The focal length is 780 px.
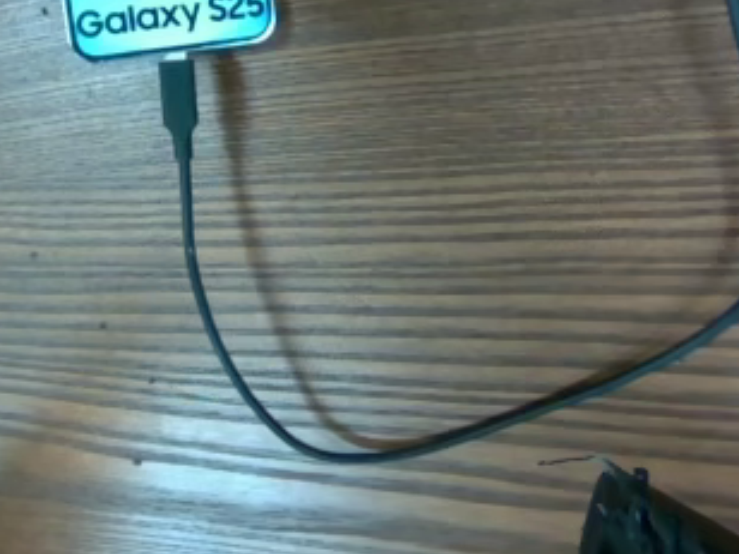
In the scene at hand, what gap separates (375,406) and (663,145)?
5.10 inches

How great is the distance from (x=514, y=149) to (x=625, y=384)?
84mm

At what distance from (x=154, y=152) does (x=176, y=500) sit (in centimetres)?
14.9

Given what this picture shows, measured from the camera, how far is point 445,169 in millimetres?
267

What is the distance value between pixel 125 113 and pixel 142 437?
0.450 feet

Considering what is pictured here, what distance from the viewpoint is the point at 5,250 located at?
1.037ft

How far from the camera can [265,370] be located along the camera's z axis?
302mm

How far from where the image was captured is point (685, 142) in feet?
0.82

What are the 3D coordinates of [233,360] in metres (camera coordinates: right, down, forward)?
(-0.054, 0.033, 0.305)

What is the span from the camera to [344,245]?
0.28m

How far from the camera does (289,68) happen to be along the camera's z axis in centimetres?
26.8

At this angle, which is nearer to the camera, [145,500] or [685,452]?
[685,452]

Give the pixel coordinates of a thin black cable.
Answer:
(231, 368)

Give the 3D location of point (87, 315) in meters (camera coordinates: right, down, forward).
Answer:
(-0.119, 0.017, 0.315)

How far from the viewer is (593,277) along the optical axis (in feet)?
0.87

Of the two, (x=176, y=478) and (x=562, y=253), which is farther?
(x=176, y=478)

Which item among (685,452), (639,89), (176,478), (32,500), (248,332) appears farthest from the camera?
(32,500)

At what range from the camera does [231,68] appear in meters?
0.27
